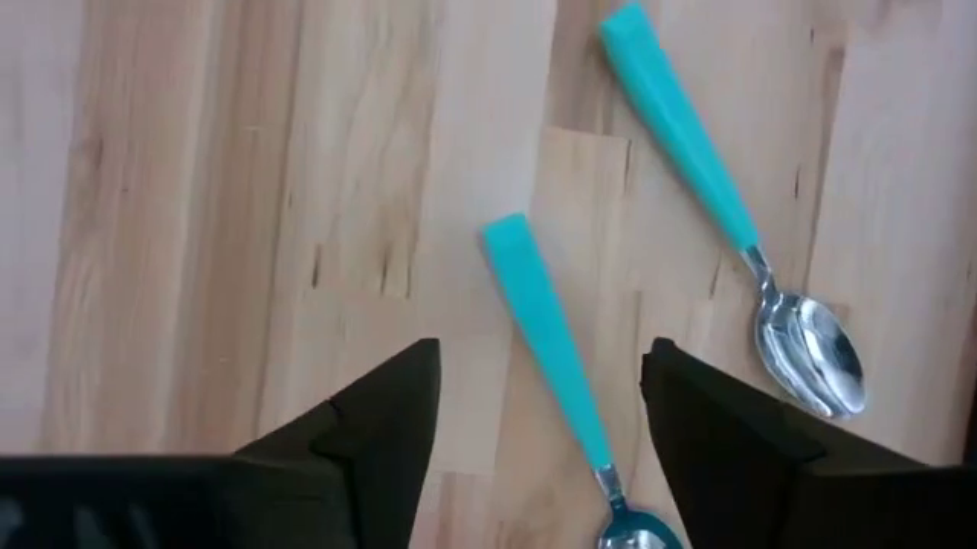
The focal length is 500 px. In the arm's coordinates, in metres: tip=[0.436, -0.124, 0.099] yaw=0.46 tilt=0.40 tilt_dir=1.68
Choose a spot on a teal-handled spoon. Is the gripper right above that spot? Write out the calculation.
Teal-handled spoon: at (535, 313)
Where the gripper would land: (477, 323)
Error right in the image ~ 0.021 m
Error up in the image ~ 0.005 m
Image right, in the arm's axes = (cos(yaw), sin(yaw)) = (cos(0.46), sin(0.46)) = (0.896, 0.444)
Image up, in the arm's axes = (-sin(yaw), cos(yaw)) = (-0.444, 0.896)
Move = error right * image right + error up * image up = 0.021 * (0.896, 0.444) + 0.005 * (-0.444, 0.896) = (0.017, 0.014) m
New position = tip + move = (0.436, -0.124) + (0.017, 0.014) = (0.453, -0.110) m
Distance to move = sqrt(0.017**2 + 0.014**2) = 0.022 m
Lined up (within 0.02 m)? 0.022 >= 0.02, so no
